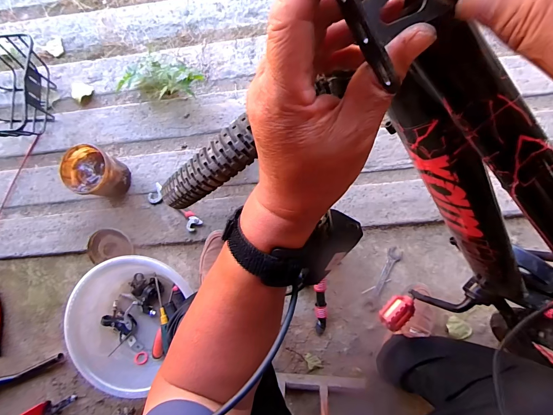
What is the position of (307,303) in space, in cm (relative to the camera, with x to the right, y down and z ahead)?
(8.4, 27.2, 82.7)

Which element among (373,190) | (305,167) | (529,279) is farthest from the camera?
(373,190)

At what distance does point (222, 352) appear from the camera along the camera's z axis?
0.25 metres

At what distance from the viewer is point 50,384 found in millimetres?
846

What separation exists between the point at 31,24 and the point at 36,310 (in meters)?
0.89

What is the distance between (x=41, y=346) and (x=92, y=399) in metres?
0.24

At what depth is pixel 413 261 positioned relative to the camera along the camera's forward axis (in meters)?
0.83

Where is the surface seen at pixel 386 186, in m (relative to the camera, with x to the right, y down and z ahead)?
(0.288, -0.054, 0.814)

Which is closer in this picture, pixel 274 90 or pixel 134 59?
pixel 274 90

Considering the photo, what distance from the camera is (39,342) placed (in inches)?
35.10

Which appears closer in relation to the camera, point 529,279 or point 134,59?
point 529,279

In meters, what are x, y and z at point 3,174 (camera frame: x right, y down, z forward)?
(-0.882, -0.106, 0.908)

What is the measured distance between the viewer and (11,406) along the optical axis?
83.9 cm

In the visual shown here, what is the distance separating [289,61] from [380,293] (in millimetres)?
766

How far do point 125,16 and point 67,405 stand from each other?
1.19 metres

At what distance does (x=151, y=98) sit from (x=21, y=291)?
2.510 feet

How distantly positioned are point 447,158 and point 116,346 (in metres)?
0.94

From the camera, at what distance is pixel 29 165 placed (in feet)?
3.02

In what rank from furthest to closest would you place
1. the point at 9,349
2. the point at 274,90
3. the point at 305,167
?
the point at 9,349 → the point at 305,167 → the point at 274,90

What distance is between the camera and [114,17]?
2.934 ft

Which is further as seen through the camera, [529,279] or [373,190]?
[373,190]

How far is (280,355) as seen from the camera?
2.652 feet

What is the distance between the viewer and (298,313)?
824mm
